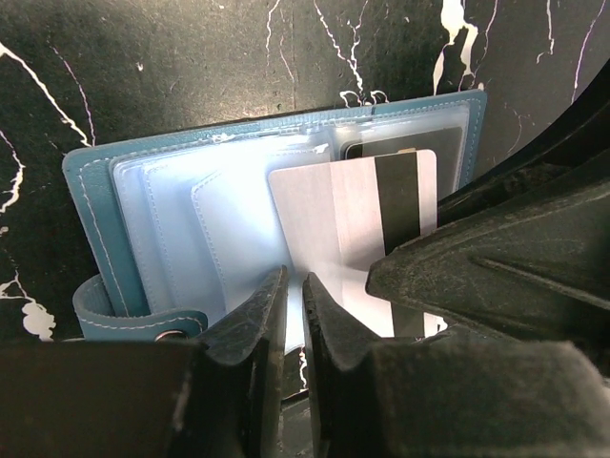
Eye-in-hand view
Operator: hmm, the soft card holder at pixel <91, 205>... left of my hand or right?
Robot: Left.
Operator: The pale card at pixel <334, 219> sideways from the fingers: how far?
Robot: Right 1.5 cm.
Operator: would 2 cm of forward travel leave the gripper short of the pale card at pixel <334, 219>
Robot: No.
